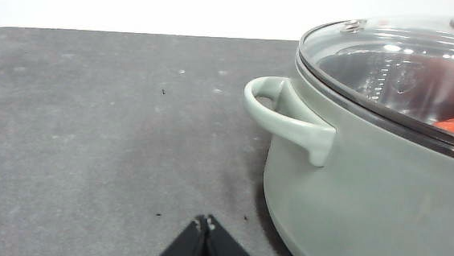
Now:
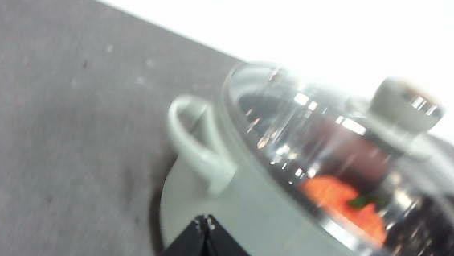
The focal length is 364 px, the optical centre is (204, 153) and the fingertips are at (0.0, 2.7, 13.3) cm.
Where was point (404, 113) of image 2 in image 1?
out of view
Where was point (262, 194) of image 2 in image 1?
[378, 145]
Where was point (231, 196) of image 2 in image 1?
[339, 158]
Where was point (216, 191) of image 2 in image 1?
[319, 158]
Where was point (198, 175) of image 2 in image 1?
[293, 145]
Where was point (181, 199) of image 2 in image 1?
[284, 182]
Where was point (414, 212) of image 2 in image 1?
out of view
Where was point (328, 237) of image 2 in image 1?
out of view
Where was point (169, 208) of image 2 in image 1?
[274, 196]
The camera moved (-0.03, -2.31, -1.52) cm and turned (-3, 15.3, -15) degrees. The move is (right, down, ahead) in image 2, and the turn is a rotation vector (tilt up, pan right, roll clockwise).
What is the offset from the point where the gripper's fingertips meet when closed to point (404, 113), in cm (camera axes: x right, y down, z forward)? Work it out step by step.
Same point in image 1: out of view, so can't triangulate
Depth by eye ≈ 24.7 cm
Right of the camera = (x − centre x) × depth ÷ focal length = (404 − 204) × 24.7 ÷ 364 = 13.6 cm
Down from the camera = (y − centre y) × depth ÷ focal length = (113 − 153) × 24.7 ÷ 364 = -2.7 cm
Offset = (right, down, depth) − fingertips = (13.6, -2.7, 24.7) − (0.0, 2.7, 13.3) = (13.6, -5.4, 11.4) cm
Between the fingers? no
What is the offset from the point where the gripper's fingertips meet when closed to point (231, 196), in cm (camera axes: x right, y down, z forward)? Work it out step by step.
Same point in image 1: (339, 158)
Lens distortion: small
With the camera's turn undone = (339, 158) rotated by (3, -15.3, 15) degrees = (234, 160)
Disparity in y = 160 − 196 = -36 px
Pixels from centre = 160 − 153 = 7 px
Depth = (focal length × move down − pixels from centre × move ahead) ÷ disparity = (364 × (-2.31) − 7 × (-1.52)) ÷ (-36) = (-840.84 − (-10.64)) ÷ (-36) = -830.2 ÷ (-36) = 23.1 cm
Right of the camera = (x − centre x) × depth ÷ focal length = (231 − 204) × 23.1 ÷ 364 = 1.7 cm
Down from the camera = (y − centre y) × depth ÷ focal length = (196 − 153) × 23.1 ÷ 364 = 2.7 cm
Offset = (right, down, depth) − fingertips = (1.7, 2.7, 23.1) − (0.0, 2.7, 13.3) = (1.7, 0.0, 9.8) cm
Between the fingers? no
